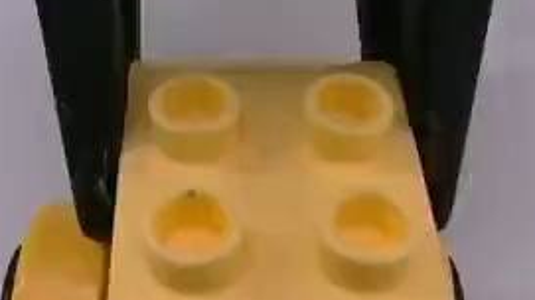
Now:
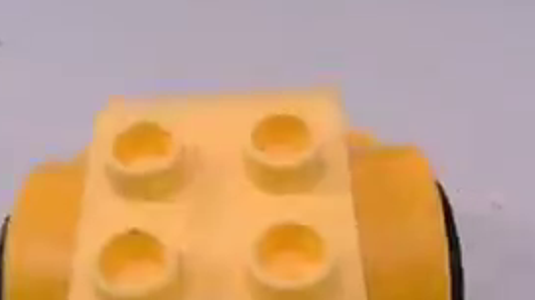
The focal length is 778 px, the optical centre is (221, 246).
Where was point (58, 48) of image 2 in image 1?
hidden
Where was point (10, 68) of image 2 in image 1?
hidden
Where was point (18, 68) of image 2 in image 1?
hidden
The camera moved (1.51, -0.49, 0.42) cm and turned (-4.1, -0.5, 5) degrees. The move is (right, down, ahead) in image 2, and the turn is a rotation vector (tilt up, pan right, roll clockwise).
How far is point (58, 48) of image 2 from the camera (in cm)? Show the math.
Match in image 1: hidden, so can't triangulate
Depth by eye ≈ 17.0 cm
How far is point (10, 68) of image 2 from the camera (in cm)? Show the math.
Match in image 1: hidden, so can't triangulate
Depth by eye ≈ 16.7 cm
